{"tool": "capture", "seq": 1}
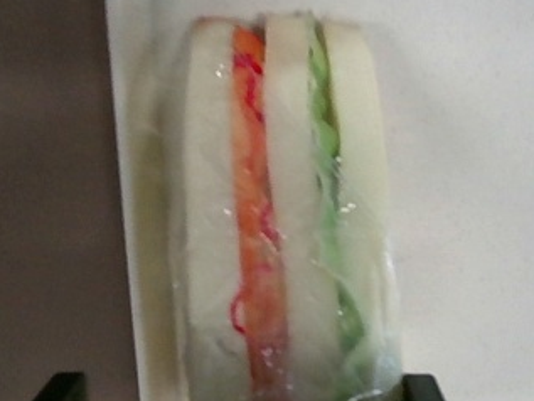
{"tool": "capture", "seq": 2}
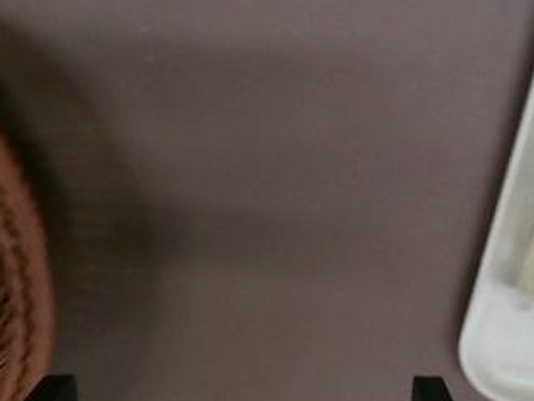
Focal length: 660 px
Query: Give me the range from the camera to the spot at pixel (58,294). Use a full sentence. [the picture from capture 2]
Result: The spot at pixel (58,294) appears at a camera distance of 0.367 m.
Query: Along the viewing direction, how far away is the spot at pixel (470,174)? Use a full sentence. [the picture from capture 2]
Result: As far as I can tell, the spot at pixel (470,174) is 0.312 m from the camera.
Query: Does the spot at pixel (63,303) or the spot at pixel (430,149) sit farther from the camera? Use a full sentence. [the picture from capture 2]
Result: Checking the spot at pixel (63,303) against the spot at pixel (430,149), the farther from the camera turns out to be the spot at pixel (63,303).
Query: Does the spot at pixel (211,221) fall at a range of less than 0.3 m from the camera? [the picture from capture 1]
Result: yes
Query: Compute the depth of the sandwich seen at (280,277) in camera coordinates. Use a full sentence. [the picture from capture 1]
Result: The range from the camera to the sandwich seen at (280,277) is 0.137 m.
